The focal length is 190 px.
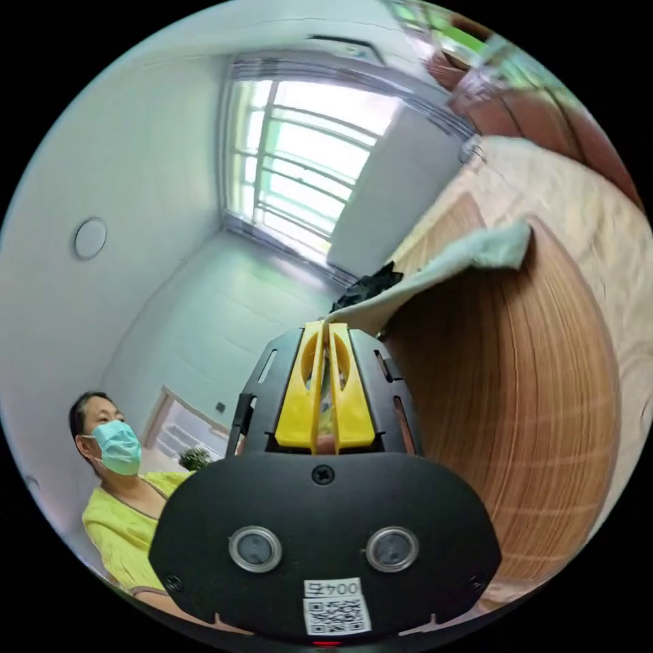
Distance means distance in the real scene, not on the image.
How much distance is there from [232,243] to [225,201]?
103.9cm

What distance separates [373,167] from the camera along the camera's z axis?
2.07 meters

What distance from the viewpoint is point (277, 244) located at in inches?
153.11

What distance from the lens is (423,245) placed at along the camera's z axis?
4.508 ft

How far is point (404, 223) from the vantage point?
8.325 ft

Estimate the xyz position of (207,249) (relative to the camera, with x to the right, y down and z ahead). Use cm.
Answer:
(-280.4, -198.3, 384.9)

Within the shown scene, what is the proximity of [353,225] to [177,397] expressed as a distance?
444.1cm

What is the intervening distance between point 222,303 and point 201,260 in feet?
4.51

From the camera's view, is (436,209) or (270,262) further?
(270,262)

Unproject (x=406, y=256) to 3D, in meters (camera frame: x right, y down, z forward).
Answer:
(0.796, -0.733, 1.669)

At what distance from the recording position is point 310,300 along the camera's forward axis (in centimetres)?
399.1

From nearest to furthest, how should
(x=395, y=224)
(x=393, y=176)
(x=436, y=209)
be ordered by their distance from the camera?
(x=436, y=209), (x=393, y=176), (x=395, y=224)

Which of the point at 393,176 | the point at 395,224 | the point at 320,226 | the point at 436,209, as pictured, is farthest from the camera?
the point at 320,226

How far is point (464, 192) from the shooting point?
0.97 meters

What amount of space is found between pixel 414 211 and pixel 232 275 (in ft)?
12.06

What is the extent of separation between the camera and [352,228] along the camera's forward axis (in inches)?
120.70

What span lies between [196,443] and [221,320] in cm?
266.3

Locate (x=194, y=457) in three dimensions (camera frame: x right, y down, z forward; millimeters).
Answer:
(-2941, 2833, 3170)

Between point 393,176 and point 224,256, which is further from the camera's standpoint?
point 224,256

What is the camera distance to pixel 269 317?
3669mm

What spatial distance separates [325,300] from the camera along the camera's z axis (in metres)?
4.08

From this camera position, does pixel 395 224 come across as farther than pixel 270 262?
No

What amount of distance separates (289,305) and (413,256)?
9.167ft
